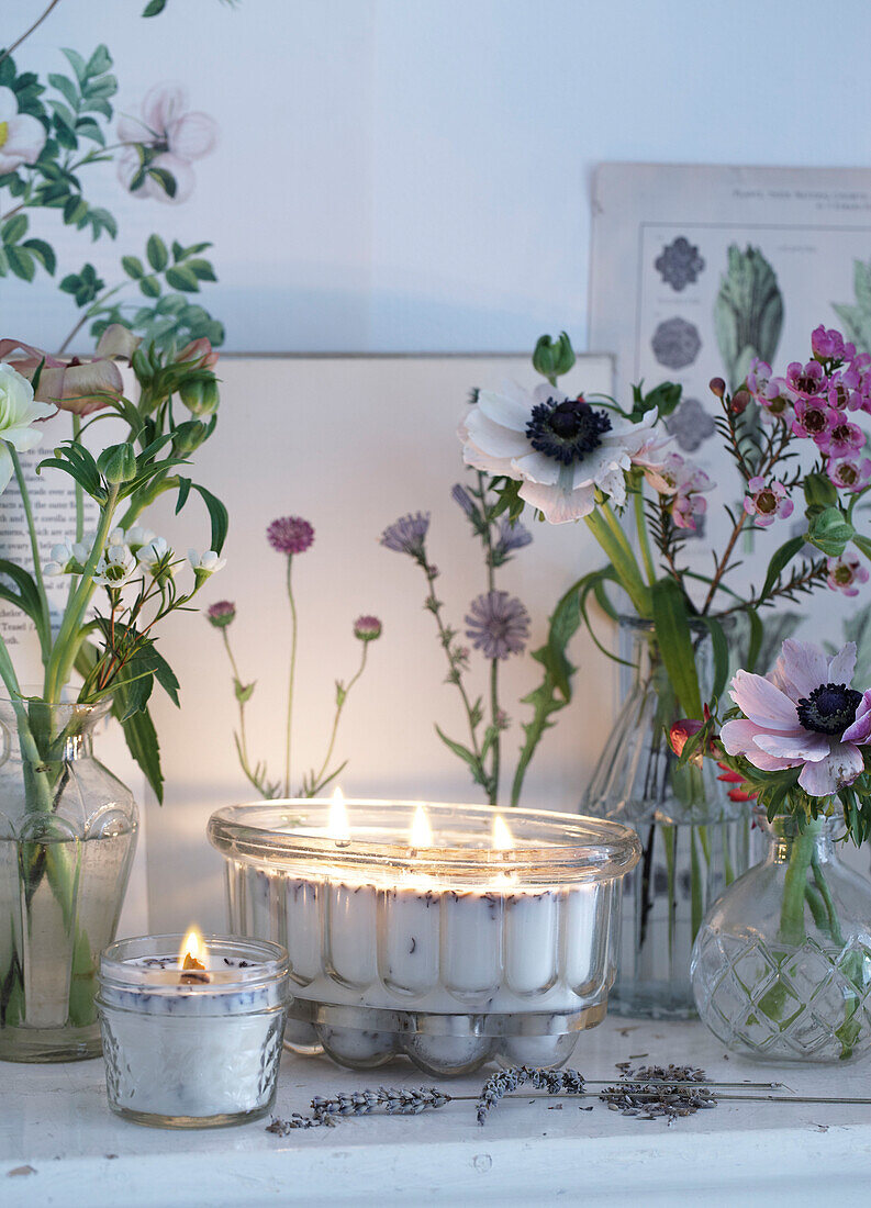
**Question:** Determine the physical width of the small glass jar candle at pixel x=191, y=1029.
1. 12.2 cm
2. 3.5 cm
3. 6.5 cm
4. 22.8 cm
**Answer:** 3.

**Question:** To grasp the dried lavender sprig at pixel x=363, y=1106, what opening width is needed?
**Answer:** 0.8 cm

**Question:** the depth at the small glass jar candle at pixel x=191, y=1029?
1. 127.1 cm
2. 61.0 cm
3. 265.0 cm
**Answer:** 2.

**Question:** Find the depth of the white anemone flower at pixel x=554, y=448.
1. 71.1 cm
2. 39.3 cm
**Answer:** 1.

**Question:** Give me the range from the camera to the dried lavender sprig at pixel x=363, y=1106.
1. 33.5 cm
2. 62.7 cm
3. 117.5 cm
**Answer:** 2.

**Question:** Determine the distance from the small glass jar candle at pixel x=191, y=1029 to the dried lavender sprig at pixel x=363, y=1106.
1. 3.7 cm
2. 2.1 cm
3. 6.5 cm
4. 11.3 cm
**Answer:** 3.

